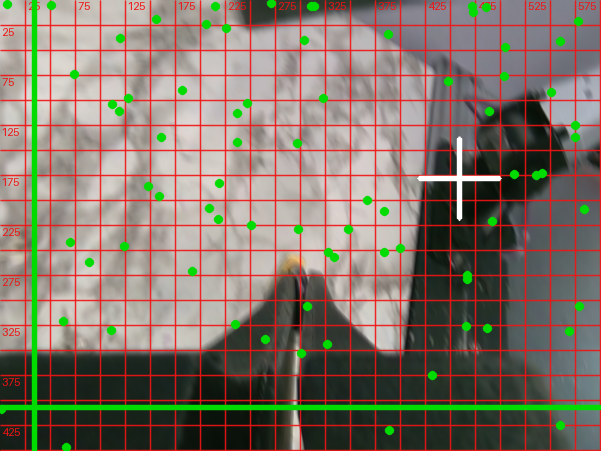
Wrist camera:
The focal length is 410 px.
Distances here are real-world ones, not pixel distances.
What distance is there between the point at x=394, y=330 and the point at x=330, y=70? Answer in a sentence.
That's roughly 0.341 meters.
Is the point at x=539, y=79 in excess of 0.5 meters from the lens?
Yep
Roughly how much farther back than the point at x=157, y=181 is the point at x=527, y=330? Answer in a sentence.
My estimate is 0.094 meters.
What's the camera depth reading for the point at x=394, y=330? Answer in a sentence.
That's 0.373 meters.
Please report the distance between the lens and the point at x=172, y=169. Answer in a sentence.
The point at x=172, y=169 sits about 0.359 meters away.
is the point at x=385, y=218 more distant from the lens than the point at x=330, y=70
Nope
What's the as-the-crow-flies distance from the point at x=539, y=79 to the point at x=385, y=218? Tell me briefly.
About 0.444 meters.
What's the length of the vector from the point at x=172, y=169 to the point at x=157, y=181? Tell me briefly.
About 0.019 meters.
